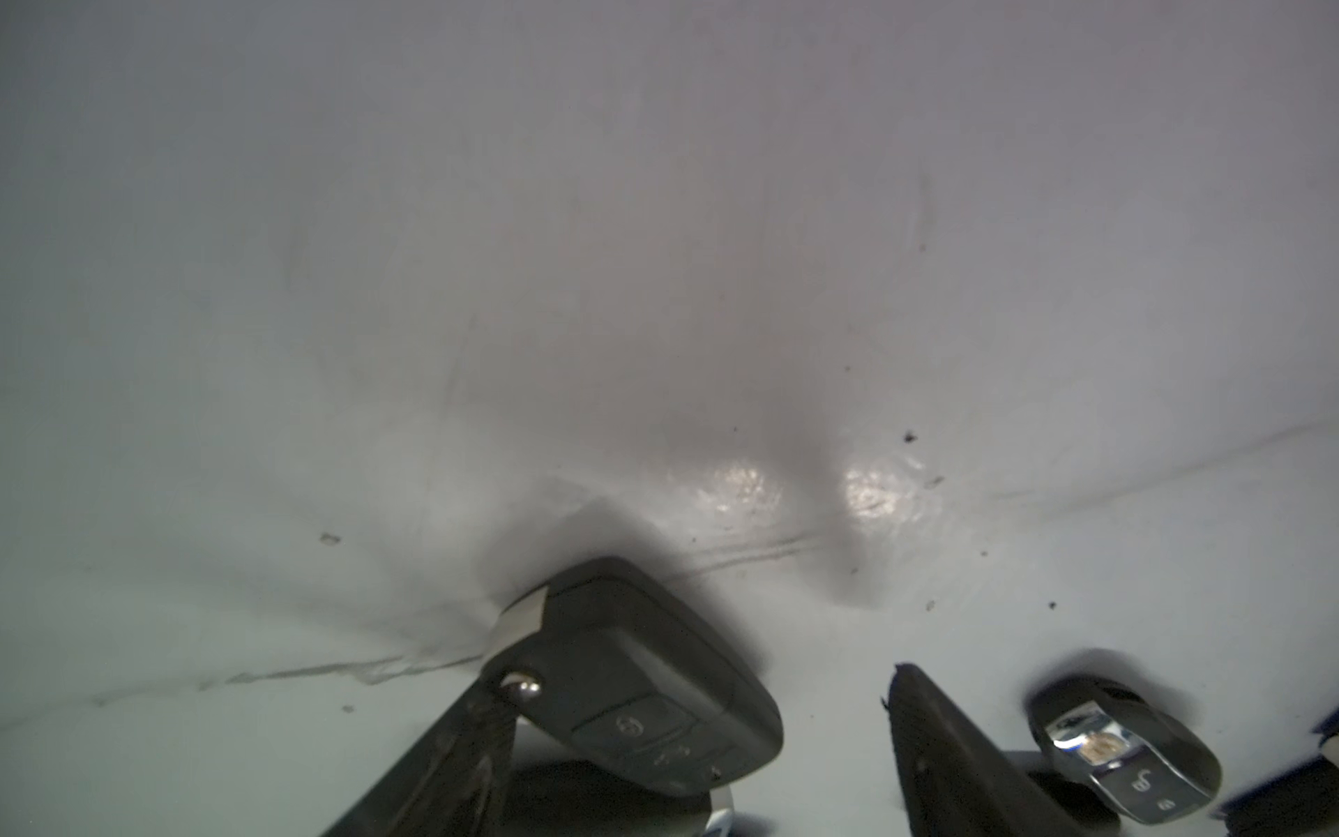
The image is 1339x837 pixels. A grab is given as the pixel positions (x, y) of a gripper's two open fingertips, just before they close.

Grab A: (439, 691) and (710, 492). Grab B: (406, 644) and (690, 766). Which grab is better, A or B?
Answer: A

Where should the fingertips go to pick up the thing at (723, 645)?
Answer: [[537, 752], [812, 570]]

